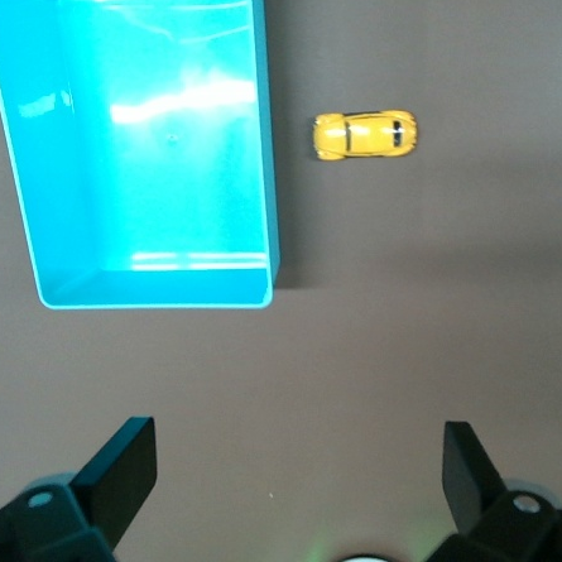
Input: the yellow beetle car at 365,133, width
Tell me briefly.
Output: The span of the yellow beetle car at 365,133 from edge to edge is 42 mm.
